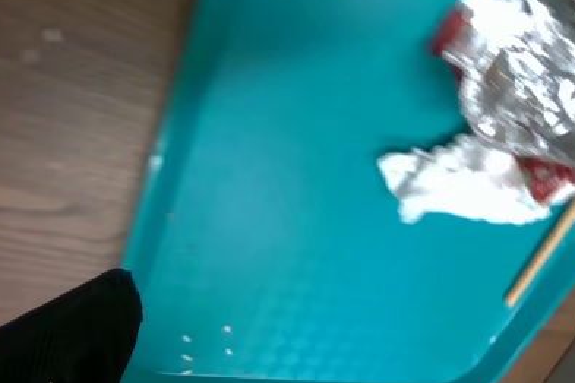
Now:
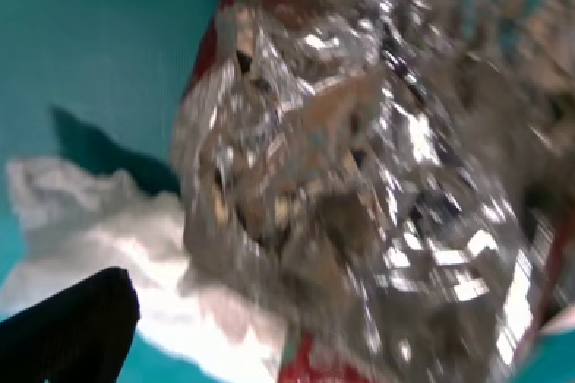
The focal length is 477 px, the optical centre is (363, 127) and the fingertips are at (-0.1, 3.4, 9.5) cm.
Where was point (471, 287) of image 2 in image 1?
out of view
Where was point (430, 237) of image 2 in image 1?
[560, 100]
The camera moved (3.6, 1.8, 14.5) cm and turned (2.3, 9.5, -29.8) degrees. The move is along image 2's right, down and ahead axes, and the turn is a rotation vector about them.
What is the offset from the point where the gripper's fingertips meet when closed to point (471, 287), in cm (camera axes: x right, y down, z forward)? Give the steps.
In image 1: out of view, so can't triangulate
Estimated depth ≈ 10.5 cm
Right of the camera = (x - centre x) · depth / focal length = (471 - 363) · 10.5 / 477 = 2.4 cm
Down from the camera = (y - centre y) · depth / focal length = (287 - 127) · 10.5 / 477 = 3.5 cm
From the fingertips = (right, down, depth) - fingertips = (2.4, 3.5, 10.5) - (-0.1, 3.4, 9.5) = (2.5, 0.1, 1.0) cm
Would closing now pinch that exact spot? maybe
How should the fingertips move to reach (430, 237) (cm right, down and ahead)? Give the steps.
In image 1: (560, 100)
Lens distortion: too large to triangulate
Estimated depth ≈ 10.4 cm
Right of the camera = (x - centre x) · depth / focal length = (430 - 363) · 10.4 / 477 = 1.5 cm
Down from the camera = (y - centre y) · depth / focal length = (237 - 127) · 10.4 / 477 = 2.4 cm
From the fingertips = (right, down, depth) - fingertips = (1.5, 2.4, 10.4) - (-0.1, 3.4, 9.5) = (1.6, -1.0, 0.9) cm
Would closing now pinch that exact spot? maybe
